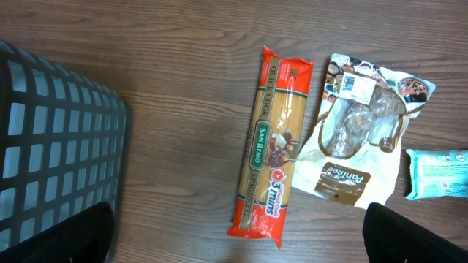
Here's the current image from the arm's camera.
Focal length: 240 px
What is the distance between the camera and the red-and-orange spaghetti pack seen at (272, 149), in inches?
14.5 in.
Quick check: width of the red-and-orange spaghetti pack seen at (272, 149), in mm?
82 mm.
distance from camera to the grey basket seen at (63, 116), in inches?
9.6 in.
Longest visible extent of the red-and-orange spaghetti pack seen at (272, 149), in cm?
28.7 cm.
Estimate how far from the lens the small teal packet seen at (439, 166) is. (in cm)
35.5 cm.
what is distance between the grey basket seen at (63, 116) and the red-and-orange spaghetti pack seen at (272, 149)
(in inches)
10.6 in.
